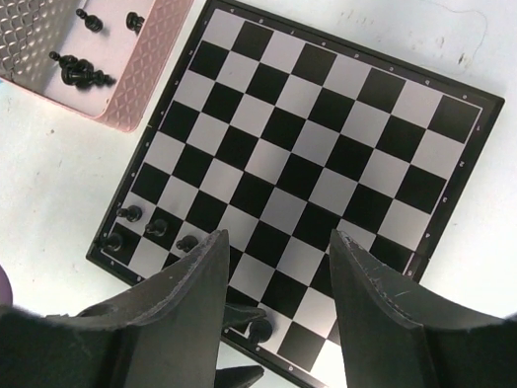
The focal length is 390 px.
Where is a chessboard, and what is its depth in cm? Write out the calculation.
Position in the image: (289, 133)
Endpoints: (149, 124), (429, 258)
Apparent span = √((429 - 149)² + (258 - 124)²) = 310 px
Real span ≈ 27.7 cm
Distance = focal length × real span / apparent span = 390 × 27.7 / 310 = 34.8 cm
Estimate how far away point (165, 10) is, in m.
0.355
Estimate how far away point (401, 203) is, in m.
0.313
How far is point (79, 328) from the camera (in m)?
0.041
